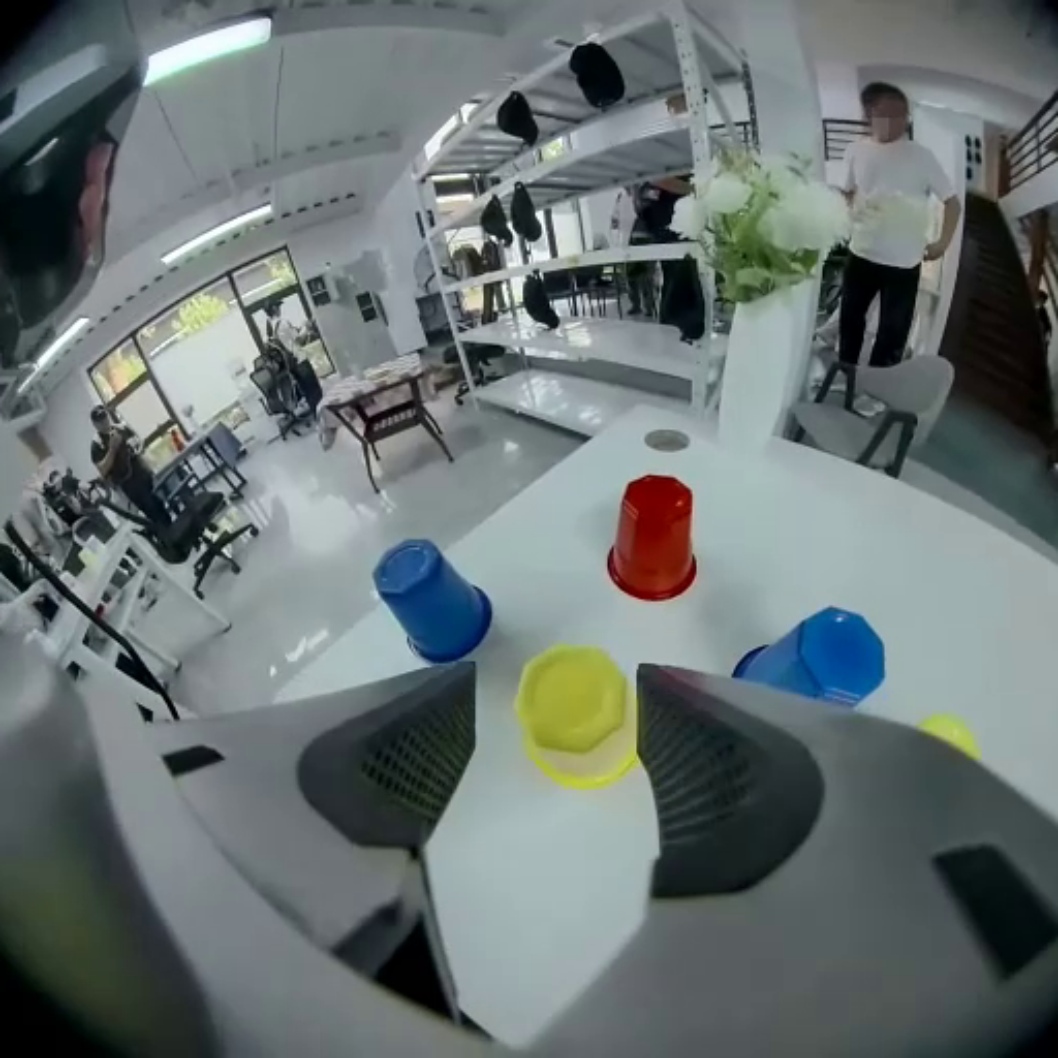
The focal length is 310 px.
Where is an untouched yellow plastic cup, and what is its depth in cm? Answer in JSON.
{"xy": [567, 678], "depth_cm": 14.2}
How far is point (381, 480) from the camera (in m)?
2.031
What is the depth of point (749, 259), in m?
0.202
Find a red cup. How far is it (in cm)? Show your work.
Location: (649, 563)
Edge pixels: (616, 538), (691, 538)
Span in pixels = 691 - 616 = 75 px
Physical span ≈ 5.3 cm
Distance from the camera = focal length × physical span / span in pixels = 310 × 5.3 / 75 = 21.9 cm
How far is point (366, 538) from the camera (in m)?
1.610
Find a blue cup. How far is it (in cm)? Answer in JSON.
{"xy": [443, 614], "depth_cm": 19.7}
